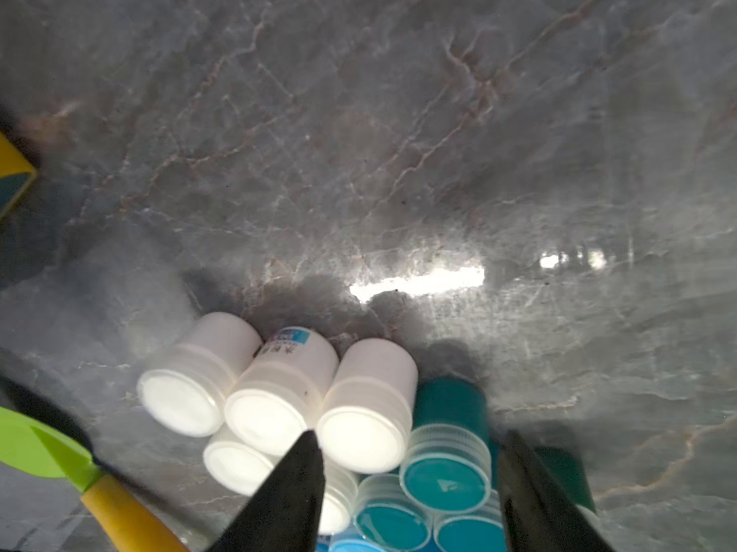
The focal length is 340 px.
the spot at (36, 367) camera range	8.3 in
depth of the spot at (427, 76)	3.7 in
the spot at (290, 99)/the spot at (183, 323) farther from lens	the spot at (183, 323)
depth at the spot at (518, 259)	4.4 in
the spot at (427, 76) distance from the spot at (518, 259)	2.4 in
